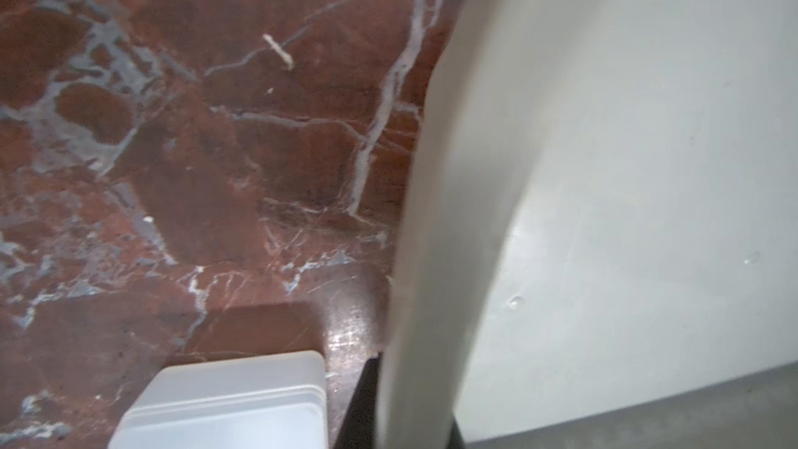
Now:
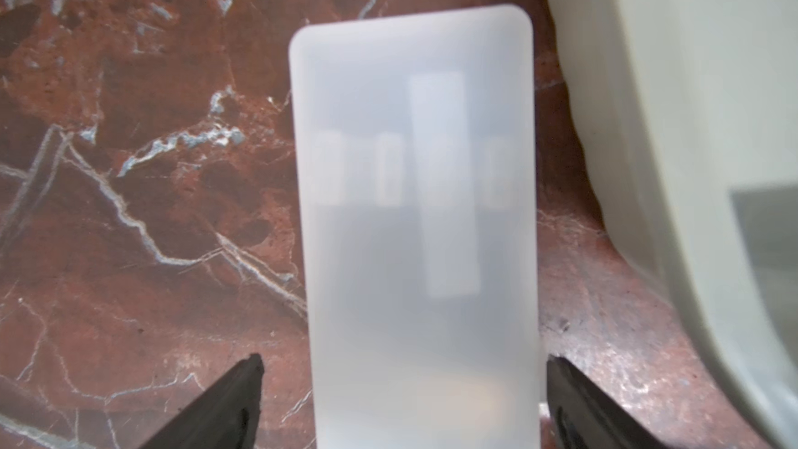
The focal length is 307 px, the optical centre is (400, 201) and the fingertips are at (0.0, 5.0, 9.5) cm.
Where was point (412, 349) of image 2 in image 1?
out of view
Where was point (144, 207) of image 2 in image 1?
out of view
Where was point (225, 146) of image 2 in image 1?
[49, 438]
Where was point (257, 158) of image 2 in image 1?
[89, 443]
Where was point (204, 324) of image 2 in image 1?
out of view
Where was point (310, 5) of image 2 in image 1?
[133, 320]
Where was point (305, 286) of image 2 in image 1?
out of view
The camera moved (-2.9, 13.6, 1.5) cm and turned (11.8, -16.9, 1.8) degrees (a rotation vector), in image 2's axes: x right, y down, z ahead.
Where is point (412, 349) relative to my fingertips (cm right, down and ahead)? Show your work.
Same point in image 1: out of view, so can't triangulate
Depth by eye: about 11.5 cm
Right of the camera: about 0.5 cm
Down from the camera: about 5.2 cm
From the fingertips = (right, down, depth) - fingertips = (0.5, 5.2, 11.5) - (0.0, 5.0, 9.5) = (0.5, 0.2, 2.0) cm
Between the fingers? no
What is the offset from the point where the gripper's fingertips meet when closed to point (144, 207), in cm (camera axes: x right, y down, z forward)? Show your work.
Same point in image 1: out of view, so can't triangulate
Depth by eye: about 12.3 cm
Right of the camera = (x - centre x) * depth / focal length = (144 - 400) * 12.3 / 307 = -10.3 cm
Down from the camera = (y - centre y) * depth / focal length = (207 - 201) * 12.3 / 307 = 0.2 cm
From the fingertips = (right, down, depth) - fingertips = (-10.3, 0.2, 12.3) - (0.0, 5.0, 9.5) = (-10.3, -4.8, 2.8) cm
Between the fingers? no
